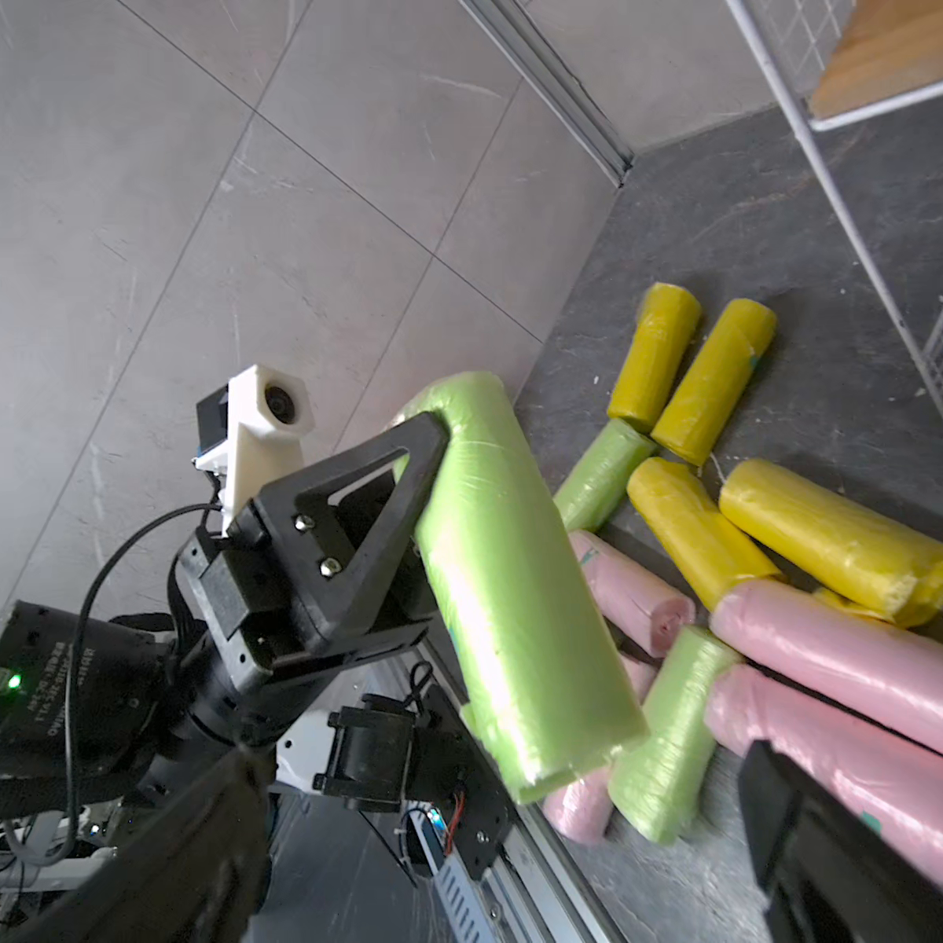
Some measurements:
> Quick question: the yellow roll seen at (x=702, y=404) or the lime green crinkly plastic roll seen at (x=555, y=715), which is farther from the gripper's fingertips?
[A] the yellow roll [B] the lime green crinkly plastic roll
[A]
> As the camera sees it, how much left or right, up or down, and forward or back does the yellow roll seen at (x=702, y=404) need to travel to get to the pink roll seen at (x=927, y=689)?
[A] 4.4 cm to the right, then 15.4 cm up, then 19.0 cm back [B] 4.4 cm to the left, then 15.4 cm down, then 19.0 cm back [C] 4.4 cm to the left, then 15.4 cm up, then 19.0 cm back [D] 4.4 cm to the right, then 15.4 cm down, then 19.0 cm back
[D]
